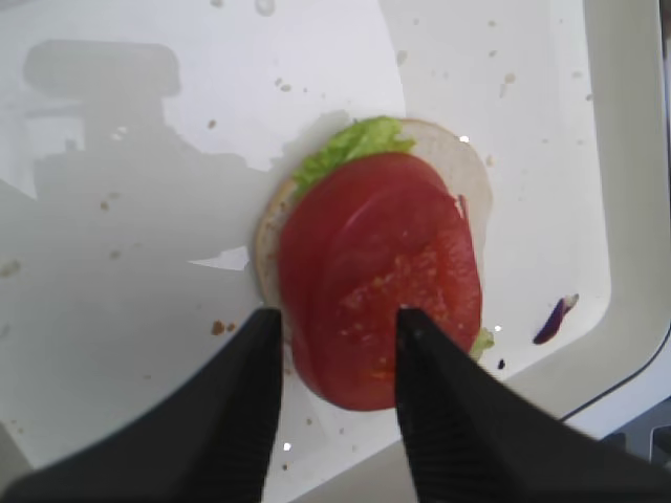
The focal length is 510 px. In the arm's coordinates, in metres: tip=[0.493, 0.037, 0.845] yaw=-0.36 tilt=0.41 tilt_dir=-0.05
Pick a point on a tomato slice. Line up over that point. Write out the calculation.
Tomato slice: at (375, 241)
Going straight down, the gripper lands at: (299, 300)
Error right in the image ≈ 0.022 m
Error up in the image ≈ 0.017 m
Image right, in the arm's axes = (cos(yaw), sin(yaw)) = (cos(-0.36), sin(-0.36)) = (0.936, -0.352)
Image up, in the arm's axes = (-sin(yaw), cos(yaw)) = (0.352, 0.936)
Move = error right · image right + error up · image up = 0.022 · (0.936, -0.352) + 0.017 · (0.352, 0.936) = (0.027, 0.008) m
Goal = tip + move = (0.493, 0.037) + (0.027, 0.008) = (0.520, 0.045) m
Distance to move = √(0.027² + 0.008²) = 0.028 m
Lined up before the move (within 0.02 m)? 0.028 ≥ 0.02, so no
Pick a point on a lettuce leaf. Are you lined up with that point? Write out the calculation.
Lettuce leaf: at (371, 136)
Going straight down, the gripper lands at: (299, 300)
Error right in the image ≈ 0.026 m
Error up in the image ≈ 0.045 m
Image right, in the arm's axes = (cos(yaw), sin(yaw)) = (cos(-0.36), sin(-0.36)) = (0.936, -0.352)
Image up, in the arm's axes = (-sin(yaw), cos(yaw)) = (0.352, 0.936)
Move = error right · image right + error up · image up = 0.026 · (0.936, -0.352) + 0.045 · (0.352, 0.936) = (0.040, 0.033) m
Goal = tip + move = (0.493, 0.037) + (0.040, 0.033) = (0.533, 0.070) m
Distance to move = √(0.040² + 0.033²) = 0.052 m
Lined up (within 0.02 m)? 0.052 ≥ 0.02, so no
